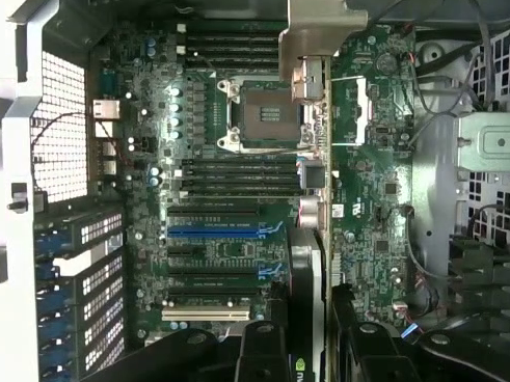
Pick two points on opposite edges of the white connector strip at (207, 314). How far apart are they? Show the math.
Real size ≈ 8.5 cm
Opposite edges: (162, 314), (248, 314)
Size in the image = 248 - 162 = 86 px
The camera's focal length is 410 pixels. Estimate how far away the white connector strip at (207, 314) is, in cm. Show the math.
Distance from the camera = focal length × real size / size in the image = 410 × 8.5 / 86 = 40.5 cm
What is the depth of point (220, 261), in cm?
41.1
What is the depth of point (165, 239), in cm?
40.8
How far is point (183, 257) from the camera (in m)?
0.41
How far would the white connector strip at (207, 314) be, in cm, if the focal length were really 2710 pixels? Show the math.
Distance from the camera = focal length × real size / size in the image = 2710 × 8.5 / 86 = 267.8 cm
